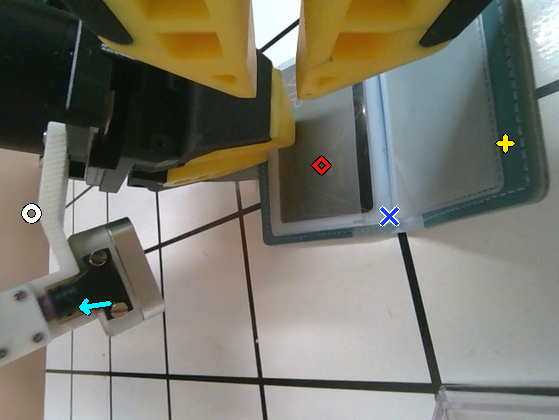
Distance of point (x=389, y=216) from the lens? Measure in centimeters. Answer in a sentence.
The depth is 15.5 cm.

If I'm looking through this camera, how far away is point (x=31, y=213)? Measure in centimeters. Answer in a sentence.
It's about 51.1 cm away.

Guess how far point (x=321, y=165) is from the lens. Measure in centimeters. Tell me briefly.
Roughly 18.1 cm.

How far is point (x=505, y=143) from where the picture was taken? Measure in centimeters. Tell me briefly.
Looks like 12.6 cm.

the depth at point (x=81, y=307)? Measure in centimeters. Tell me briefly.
11.2 cm, roughly.

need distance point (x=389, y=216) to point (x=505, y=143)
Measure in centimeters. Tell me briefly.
Looks like 5.3 cm.

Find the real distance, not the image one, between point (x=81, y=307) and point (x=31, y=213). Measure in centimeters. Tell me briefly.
50.4 cm or so.

